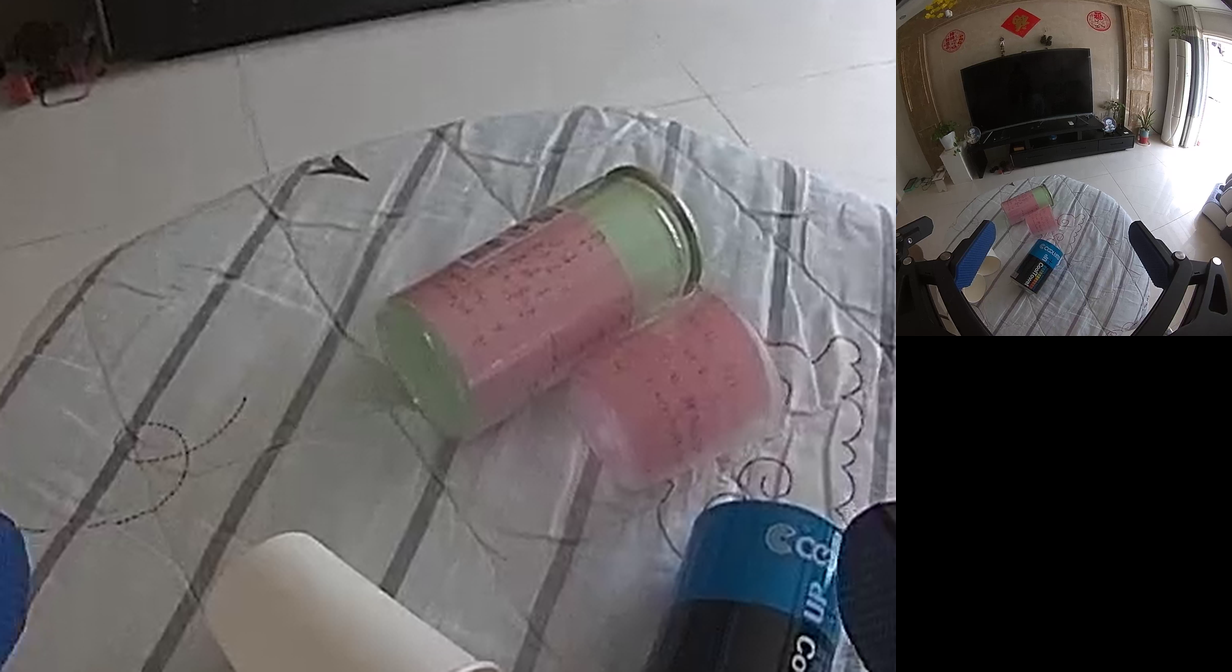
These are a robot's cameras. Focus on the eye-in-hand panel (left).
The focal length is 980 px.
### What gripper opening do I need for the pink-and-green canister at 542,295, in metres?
0.061 m or so.

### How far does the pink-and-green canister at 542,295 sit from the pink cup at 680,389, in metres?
~0.067 m

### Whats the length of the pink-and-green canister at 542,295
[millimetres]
Estimated 145 mm.

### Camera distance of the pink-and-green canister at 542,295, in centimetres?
Looks like 39.2 cm.

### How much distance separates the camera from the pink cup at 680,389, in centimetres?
About 36.9 cm from the camera.

